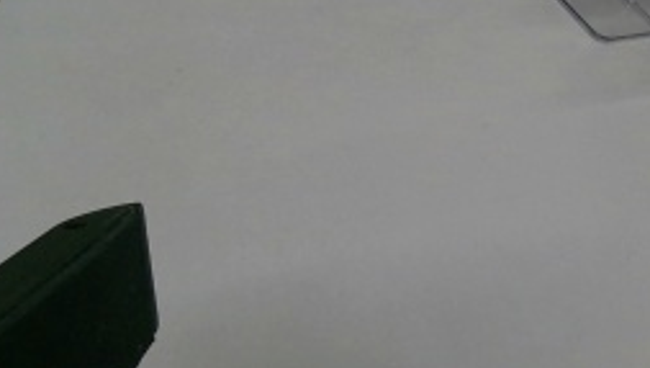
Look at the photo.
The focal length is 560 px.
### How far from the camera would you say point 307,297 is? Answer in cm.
It's about 18.3 cm away.

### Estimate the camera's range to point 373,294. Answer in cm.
18.4 cm or so.

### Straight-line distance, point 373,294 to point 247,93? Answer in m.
I get 0.107 m.

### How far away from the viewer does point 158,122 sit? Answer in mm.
About 231 mm from the camera.

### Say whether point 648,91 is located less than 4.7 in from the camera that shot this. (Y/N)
N

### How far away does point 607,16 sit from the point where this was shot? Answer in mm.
298 mm, roughly.

